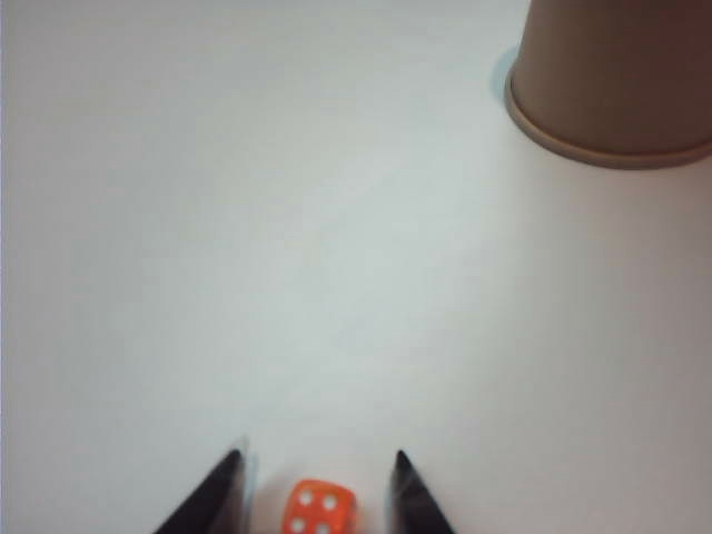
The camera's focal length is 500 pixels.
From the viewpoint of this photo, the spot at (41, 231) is 162 mm away.
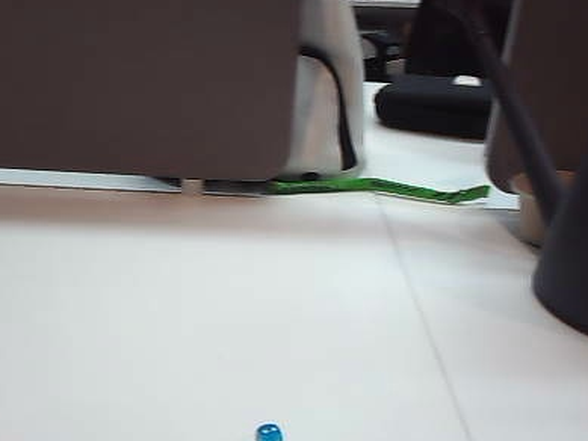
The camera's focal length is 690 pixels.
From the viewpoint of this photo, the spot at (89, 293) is 504 mm away.
